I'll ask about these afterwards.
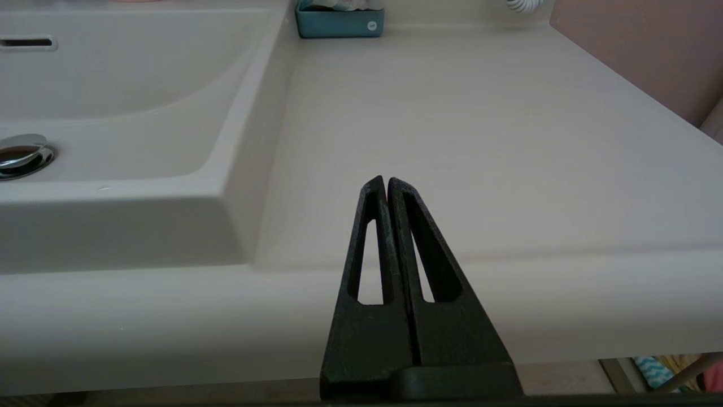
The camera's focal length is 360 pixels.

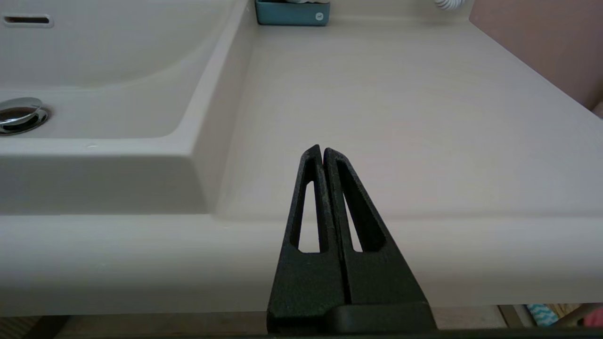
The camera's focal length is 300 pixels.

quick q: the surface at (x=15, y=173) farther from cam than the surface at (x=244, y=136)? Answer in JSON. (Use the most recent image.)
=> {"value": false}
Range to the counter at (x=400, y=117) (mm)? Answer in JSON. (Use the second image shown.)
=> {"value_mm": 330}
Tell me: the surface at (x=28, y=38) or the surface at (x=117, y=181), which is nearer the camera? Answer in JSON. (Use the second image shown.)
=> {"value": "surface at (x=117, y=181)"}
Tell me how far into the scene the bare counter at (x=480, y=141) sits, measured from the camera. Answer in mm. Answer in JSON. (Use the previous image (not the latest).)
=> {"value_mm": 335}
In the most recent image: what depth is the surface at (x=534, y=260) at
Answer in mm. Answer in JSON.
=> {"value_mm": 219}
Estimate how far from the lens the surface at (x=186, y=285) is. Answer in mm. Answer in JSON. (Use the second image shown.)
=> {"value_mm": 210}
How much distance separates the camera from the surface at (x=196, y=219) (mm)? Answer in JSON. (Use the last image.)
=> {"value_mm": 223}
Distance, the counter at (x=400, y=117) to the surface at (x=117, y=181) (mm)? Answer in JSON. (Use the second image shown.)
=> {"value_mm": 272}
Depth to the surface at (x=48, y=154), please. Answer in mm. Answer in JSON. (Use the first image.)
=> {"value_mm": 414}
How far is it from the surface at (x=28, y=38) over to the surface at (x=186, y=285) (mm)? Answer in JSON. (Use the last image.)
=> {"value_mm": 470}
